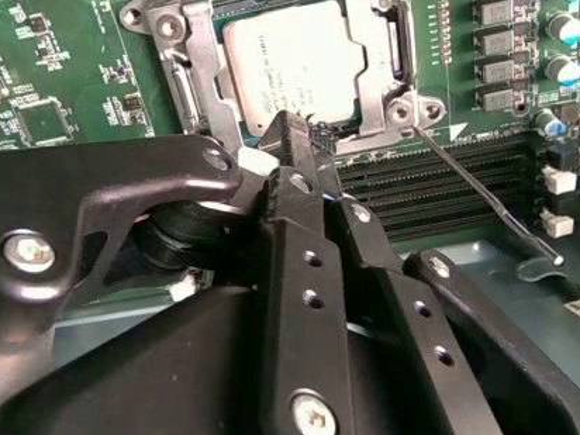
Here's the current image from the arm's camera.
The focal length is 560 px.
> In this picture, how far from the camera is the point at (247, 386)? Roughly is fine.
approximately 7 centimetres
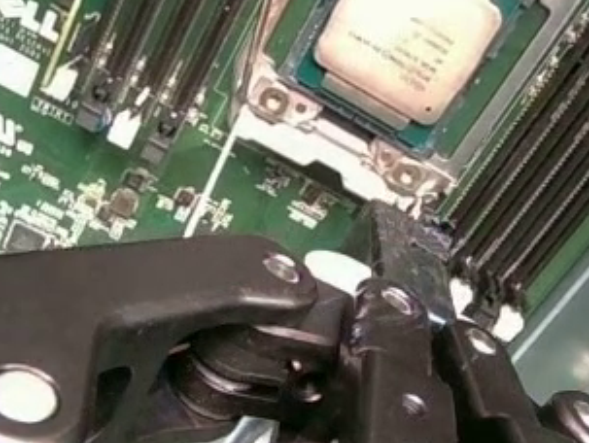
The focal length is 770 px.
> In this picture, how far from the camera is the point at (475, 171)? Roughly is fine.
approximately 24 centimetres
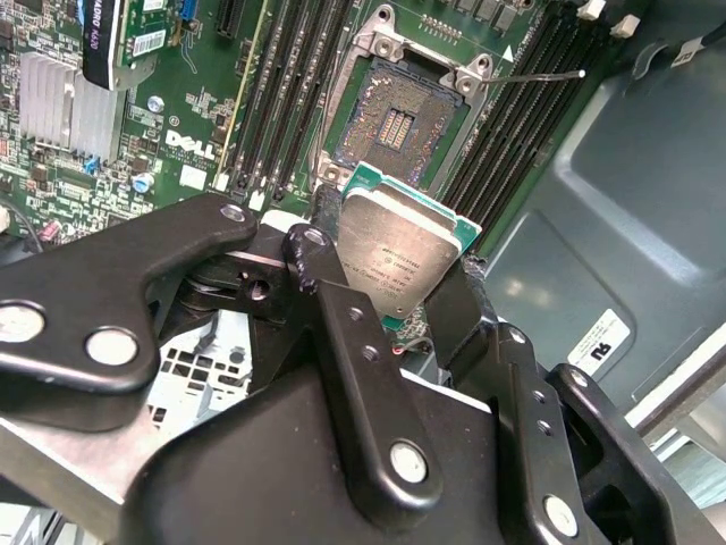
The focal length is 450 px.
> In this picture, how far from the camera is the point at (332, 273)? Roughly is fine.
approximately 10 centimetres
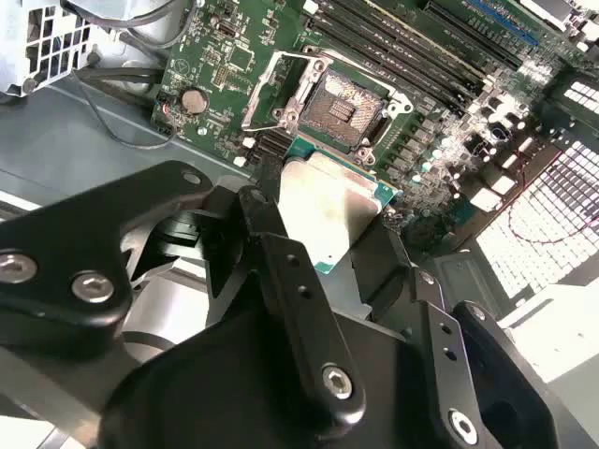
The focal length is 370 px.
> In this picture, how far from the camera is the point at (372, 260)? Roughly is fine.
approximately 14 centimetres
